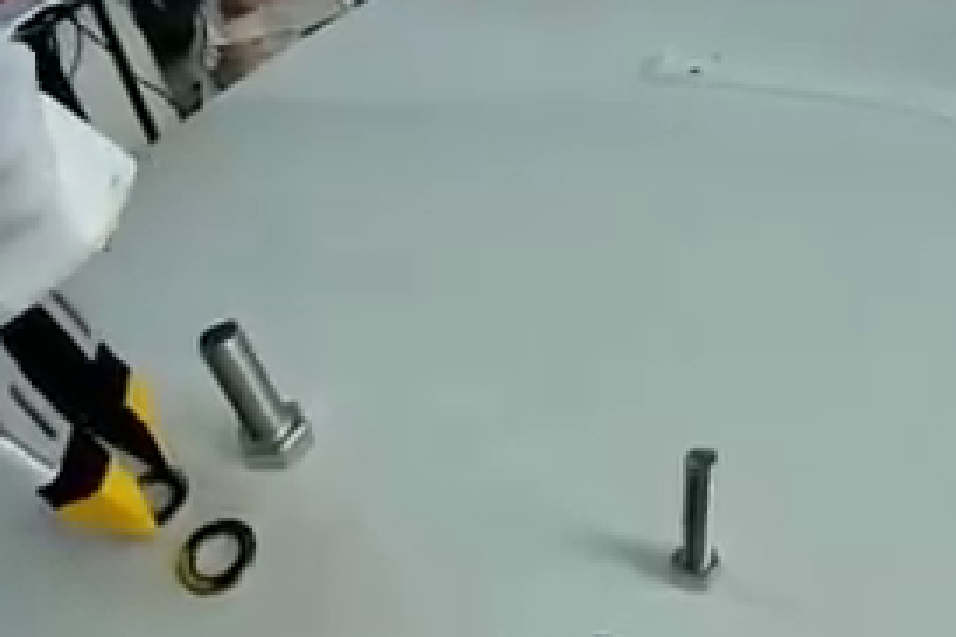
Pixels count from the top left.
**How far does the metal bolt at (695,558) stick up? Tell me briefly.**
The metal bolt at (695,558) stands 59 millimetres high.

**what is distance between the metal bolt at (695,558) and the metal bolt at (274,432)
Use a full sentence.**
The real-world distance between the metal bolt at (695,558) and the metal bolt at (274,432) is approximately 178 millimetres.

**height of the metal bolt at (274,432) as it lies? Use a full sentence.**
In this pose, the height of the metal bolt at (274,432) is 67 millimetres.

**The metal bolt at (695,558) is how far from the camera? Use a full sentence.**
The camera sees the metal bolt at (695,558) at a depth of 227 millimetres.

